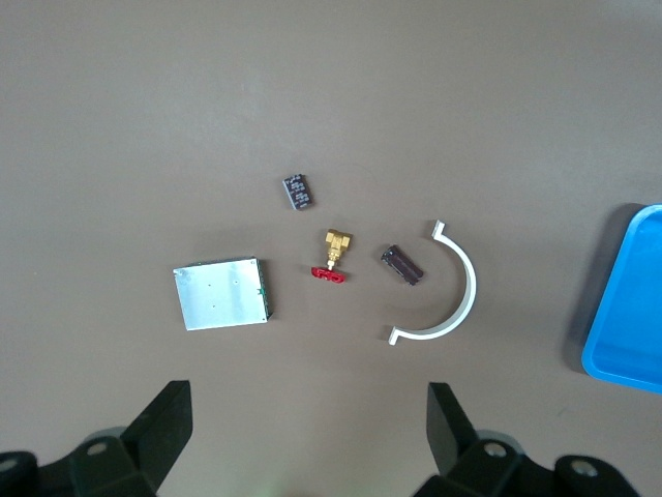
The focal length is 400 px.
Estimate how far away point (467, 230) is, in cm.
59.2
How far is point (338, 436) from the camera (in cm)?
66.9
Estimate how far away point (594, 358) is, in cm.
59.1
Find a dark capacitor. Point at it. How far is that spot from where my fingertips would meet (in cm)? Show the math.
Where the fingertips would meet: pixel (309, 404), depth ≈ 16.4 cm
Dark capacitor: pixel (401, 266), depth ≈ 58.6 cm
Ahead = object depth − fingertip depth = 58.6 − 16.4 = 42.2 cm
Right of the fingertips ≈ 10.9 cm
Down from the fingertips ≈ -4.2 cm
Distance = √(ahead² + right² + down²) = √(42.2² + 10.9² + (-4.2)²) = 43.8 cm
